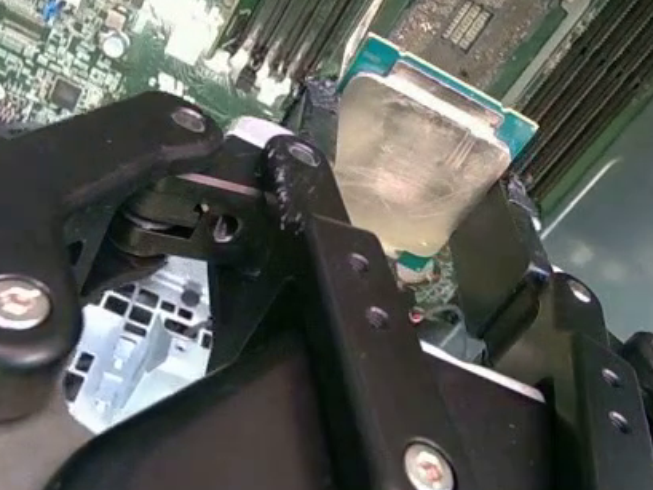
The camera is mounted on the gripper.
the depth at the spot at pixel [302, 80]? Report lengths in centimeters. Use a full sentence.

The depth at the spot at pixel [302, 80] is 26.4 centimetres.

Need depth of the spot at pixel [441, 211] from the camera. Report lengths in centimeters. Use a full sentence.

The camera sees the spot at pixel [441, 211] at a depth of 15.3 centimetres.

At what distance from the camera does the spot at pixel [633, 292] appear? Report lengths in centimeters. Use a full sentence.

The estimated depth of the spot at pixel [633, 292] from the camera is 23.8 centimetres.

What's the camera's distance to the spot at pixel [291, 214]? Report lengths in centimeters. Use a full sentence.

The spot at pixel [291, 214] lies at roughly 9.6 centimetres from the camera.

